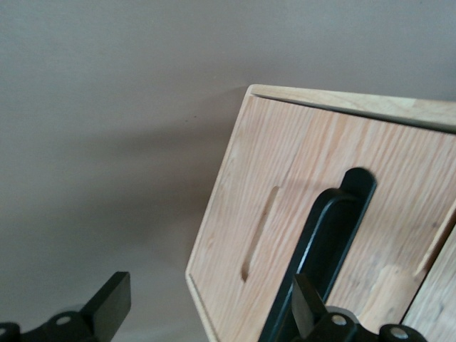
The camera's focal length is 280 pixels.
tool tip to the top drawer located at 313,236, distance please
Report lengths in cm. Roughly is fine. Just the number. 9
